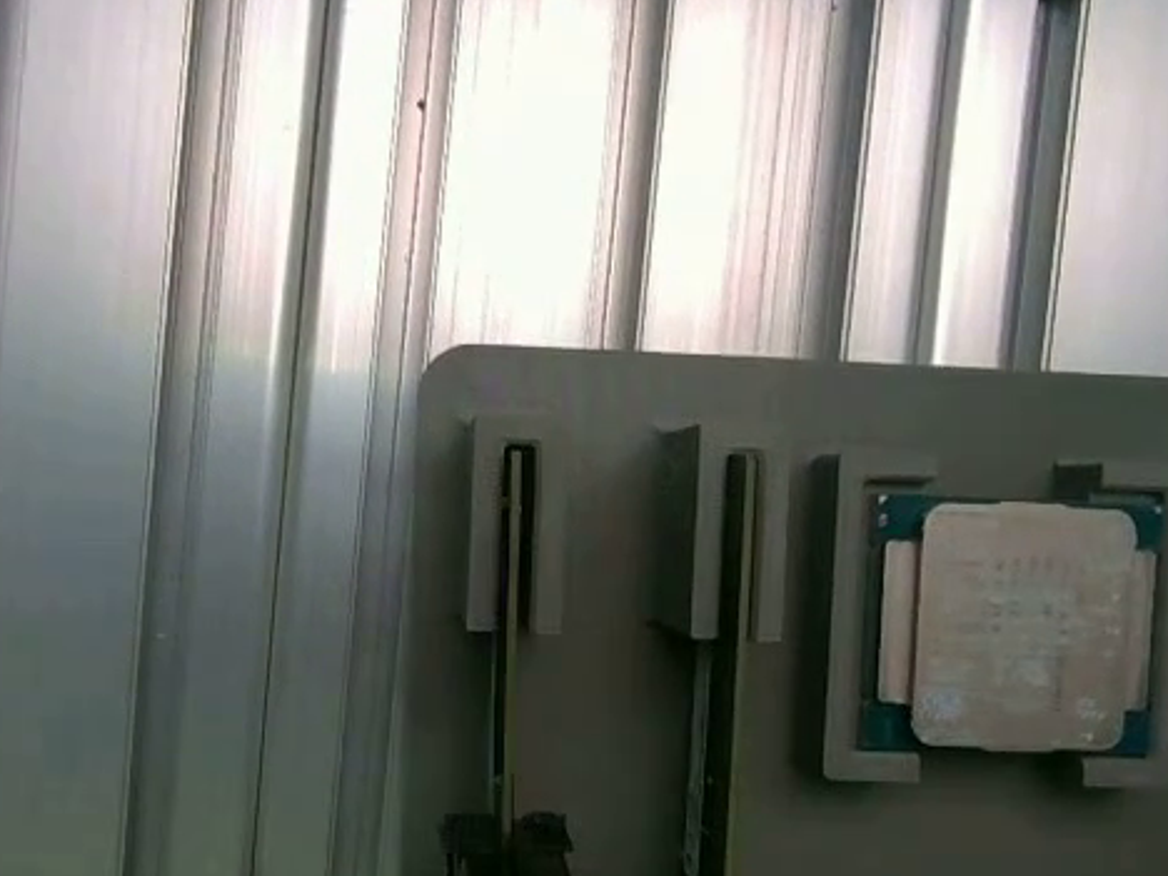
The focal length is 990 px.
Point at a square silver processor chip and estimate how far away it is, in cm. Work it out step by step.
Position in the image: (1019, 627)
Edge pixels: (1026, 752), (1037, 503)
Apparent size = sqrt((1037 - 1026)**2 + (752 - 503)**2) = 249 px
Real size ~ 4.4 cm
Distance = focal length * real size / apparent size = 990 * 4.4 / 249 = 17.5 cm
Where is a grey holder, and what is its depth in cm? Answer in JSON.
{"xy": [617, 408], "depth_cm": 18.0}
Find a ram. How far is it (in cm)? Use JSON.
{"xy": [500, 622], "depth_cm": 16.2}
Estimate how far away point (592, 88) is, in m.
0.186
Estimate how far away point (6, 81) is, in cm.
18.3
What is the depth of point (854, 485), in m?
0.172
